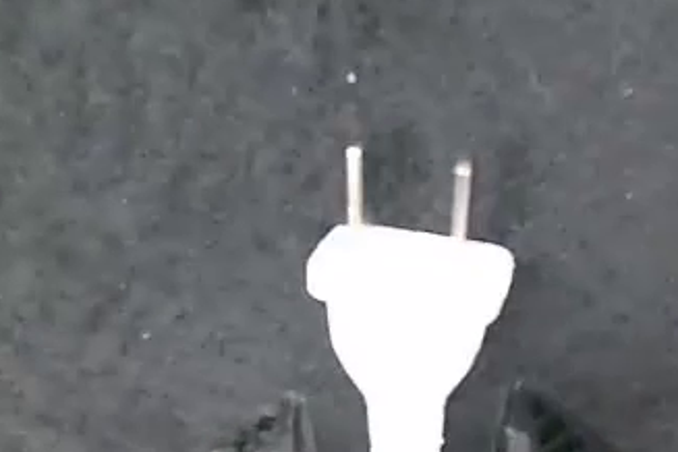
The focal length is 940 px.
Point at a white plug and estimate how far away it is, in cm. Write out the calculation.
Position in the image: (411, 299)
Endpoints: (308, 286), (480, 347)
Apparent size = sqrt((480 - 308)**2 + (347 - 286)**2) = 182 px
Real size ~ 2.3 cm
Distance from the camera = focal length * real size / apparent size = 940 * 2.3 / 182 = 11.9 cm
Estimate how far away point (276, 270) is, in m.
0.13
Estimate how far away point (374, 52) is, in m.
0.11
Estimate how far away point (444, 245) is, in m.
0.12
